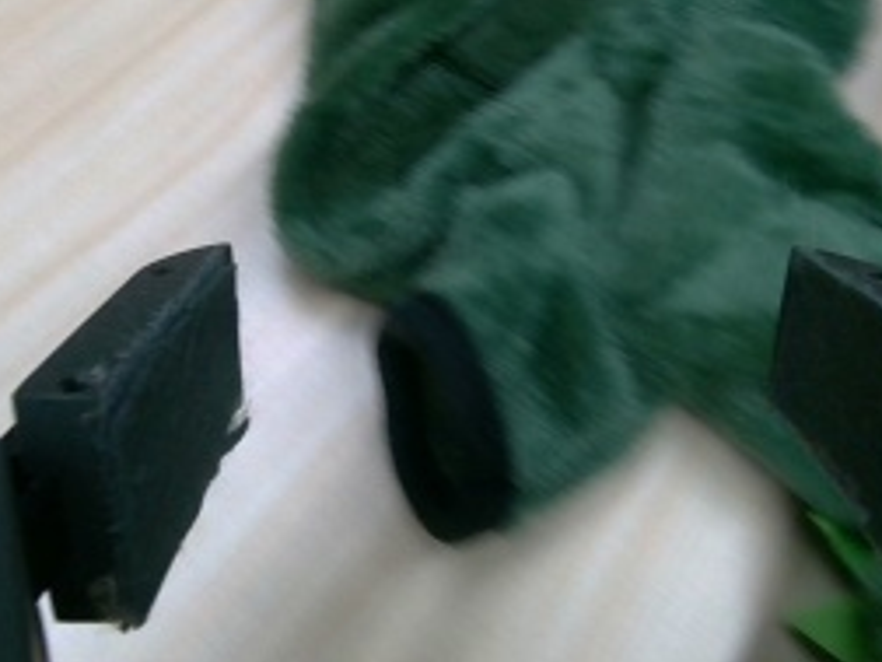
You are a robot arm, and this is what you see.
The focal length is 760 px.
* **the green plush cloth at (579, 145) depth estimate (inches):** 6.8
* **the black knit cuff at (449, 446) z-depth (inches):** 5.8
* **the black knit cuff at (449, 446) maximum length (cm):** 4.9
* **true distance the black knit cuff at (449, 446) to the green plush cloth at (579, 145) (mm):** 73
